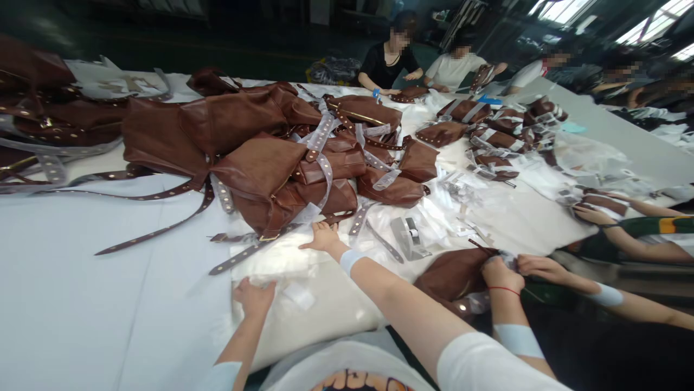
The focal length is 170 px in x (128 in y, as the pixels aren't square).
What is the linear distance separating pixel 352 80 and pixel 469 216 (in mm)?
2506

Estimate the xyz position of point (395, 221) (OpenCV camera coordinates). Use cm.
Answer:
(17.1, 14.0, 70.9)

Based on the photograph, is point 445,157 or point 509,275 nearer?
point 509,275

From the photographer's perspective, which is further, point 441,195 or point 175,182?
point 441,195

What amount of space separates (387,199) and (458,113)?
121.8cm

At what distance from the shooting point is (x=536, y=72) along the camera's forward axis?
187.2 cm

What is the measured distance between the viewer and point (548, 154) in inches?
53.56

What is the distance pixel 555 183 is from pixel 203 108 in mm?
1967

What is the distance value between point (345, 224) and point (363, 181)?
0.24m

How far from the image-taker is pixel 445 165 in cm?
105.4

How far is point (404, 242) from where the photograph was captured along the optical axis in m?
0.66

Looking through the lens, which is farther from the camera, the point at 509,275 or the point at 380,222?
the point at 380,222

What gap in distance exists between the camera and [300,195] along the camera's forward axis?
0.65 meters

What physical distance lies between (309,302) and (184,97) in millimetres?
1574

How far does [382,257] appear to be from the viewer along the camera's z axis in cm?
64.2

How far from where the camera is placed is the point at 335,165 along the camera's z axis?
0.66m

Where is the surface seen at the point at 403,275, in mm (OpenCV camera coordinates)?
(177, 377, 617)

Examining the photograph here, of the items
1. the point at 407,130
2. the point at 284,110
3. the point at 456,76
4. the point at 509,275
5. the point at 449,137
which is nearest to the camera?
the point at 509,275

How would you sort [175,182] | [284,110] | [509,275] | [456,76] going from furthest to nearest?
1. [456,76]
2. [284,110]
3. [175,182]
4. [509,275]

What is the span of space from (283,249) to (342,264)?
0.27 m

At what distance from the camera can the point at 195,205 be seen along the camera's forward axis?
23.44 inches

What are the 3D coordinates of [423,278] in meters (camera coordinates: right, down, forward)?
(0.238, 0.373, 0.587)

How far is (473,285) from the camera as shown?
51.3 centimetres
